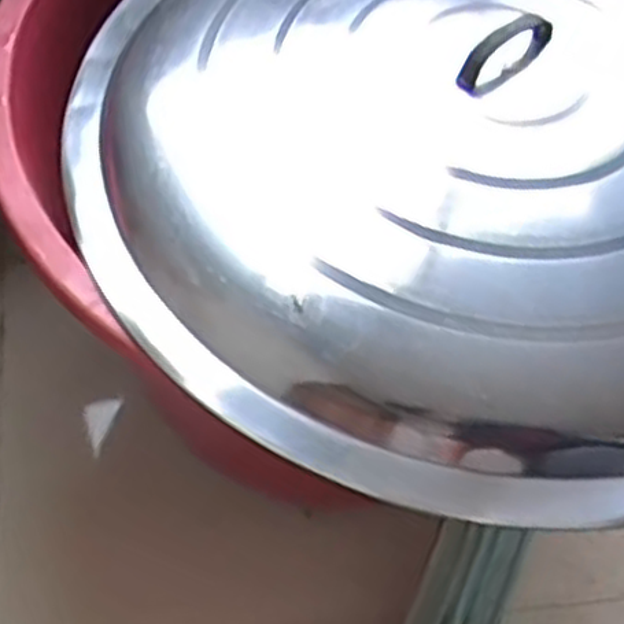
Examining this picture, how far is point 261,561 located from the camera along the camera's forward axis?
1172mm

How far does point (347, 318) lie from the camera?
670 millimetres

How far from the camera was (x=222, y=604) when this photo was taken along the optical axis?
1156mm

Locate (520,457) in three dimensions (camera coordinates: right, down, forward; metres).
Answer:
(0.144, 0.101, 0.664)

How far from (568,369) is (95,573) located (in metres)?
0.789

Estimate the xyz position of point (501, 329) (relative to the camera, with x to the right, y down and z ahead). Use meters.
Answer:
(0.133, 0.012, 0.670)

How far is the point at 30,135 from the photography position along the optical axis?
0.798 metres

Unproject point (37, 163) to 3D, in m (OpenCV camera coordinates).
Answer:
(-0.240, -0.129, 0.784)

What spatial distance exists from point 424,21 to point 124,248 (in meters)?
0.357

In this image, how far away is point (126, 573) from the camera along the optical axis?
1.223 m

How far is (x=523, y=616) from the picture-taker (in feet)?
3.845

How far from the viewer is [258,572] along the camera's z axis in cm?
116.9

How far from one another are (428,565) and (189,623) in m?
0.301

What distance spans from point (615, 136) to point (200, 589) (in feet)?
2.388

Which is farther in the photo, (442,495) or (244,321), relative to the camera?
(244,321)

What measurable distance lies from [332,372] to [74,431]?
32.53 inches

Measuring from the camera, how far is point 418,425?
672 millimetres

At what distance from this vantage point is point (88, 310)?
70.7 cm

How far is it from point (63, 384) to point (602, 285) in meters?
0.936

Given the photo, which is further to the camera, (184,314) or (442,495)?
(184,314)

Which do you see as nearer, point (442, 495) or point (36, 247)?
point (442, 495)
